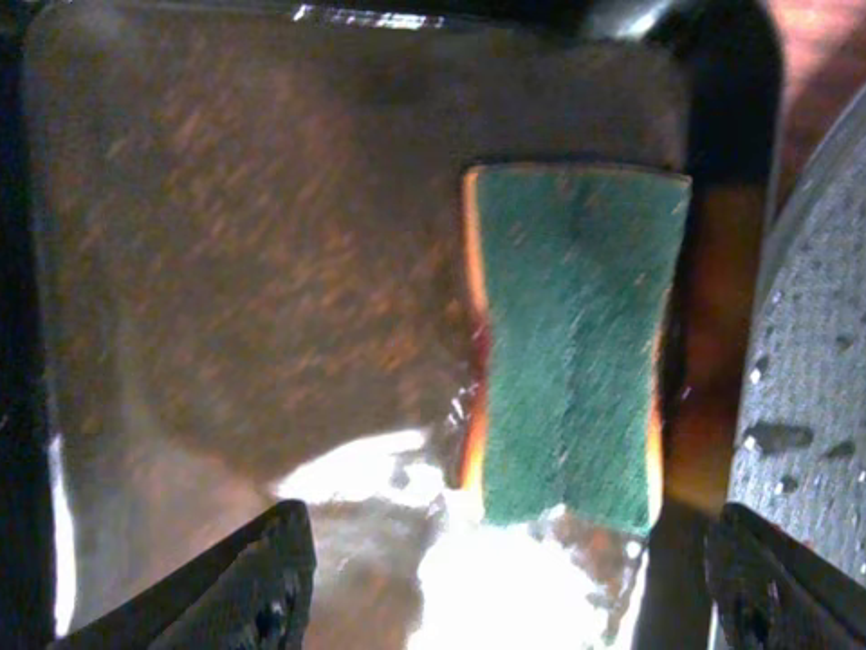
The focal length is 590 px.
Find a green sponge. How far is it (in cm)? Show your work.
Location: (572, 224)
Edges: (556, 505), (578, 164)
Apparent size = sqrt((578 - 556)**2 + (505 - 164)**2) = 342 px
Actual size ~ 8.2 cm
Depth = focal length * actual size / apparent size = 590 * 8.2 / 342 = 14.1 cm
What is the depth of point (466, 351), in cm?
16.6
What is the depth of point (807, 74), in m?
0.162
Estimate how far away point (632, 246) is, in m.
0.135
